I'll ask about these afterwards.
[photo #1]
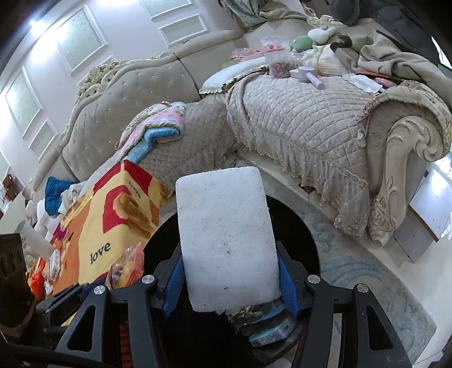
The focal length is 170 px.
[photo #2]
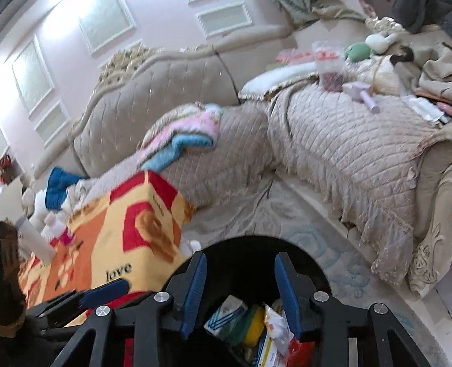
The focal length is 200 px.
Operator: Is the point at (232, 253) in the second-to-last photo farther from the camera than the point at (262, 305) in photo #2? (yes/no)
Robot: No
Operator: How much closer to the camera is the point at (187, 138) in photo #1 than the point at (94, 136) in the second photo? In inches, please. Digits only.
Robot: 18.7
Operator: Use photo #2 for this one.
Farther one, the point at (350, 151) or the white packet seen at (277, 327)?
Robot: point at (350, 151)
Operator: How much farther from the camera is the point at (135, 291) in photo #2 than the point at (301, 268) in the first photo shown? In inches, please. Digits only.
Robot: 5.4
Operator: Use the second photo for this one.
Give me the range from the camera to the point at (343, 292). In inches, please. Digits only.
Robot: 19.9
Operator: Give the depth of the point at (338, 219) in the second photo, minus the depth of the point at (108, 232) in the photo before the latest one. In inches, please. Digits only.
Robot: 20.2
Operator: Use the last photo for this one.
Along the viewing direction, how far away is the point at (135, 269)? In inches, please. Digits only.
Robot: 10.0
